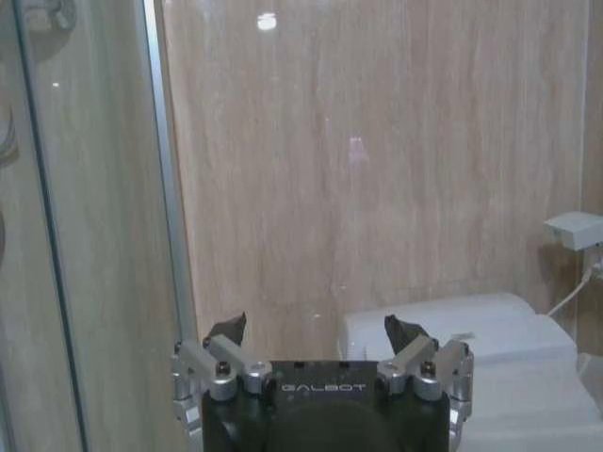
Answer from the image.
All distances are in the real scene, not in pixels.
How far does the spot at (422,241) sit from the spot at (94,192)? 73.3 cm
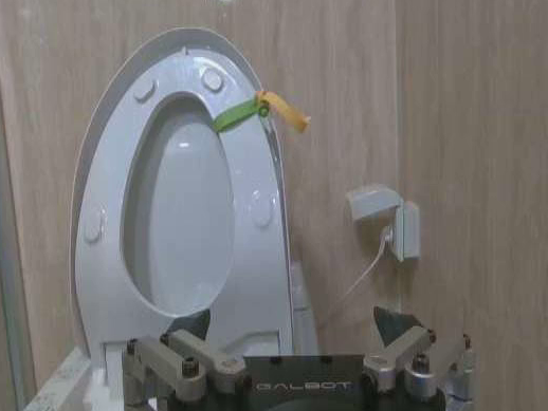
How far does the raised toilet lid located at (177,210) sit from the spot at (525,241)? 55.2 cm
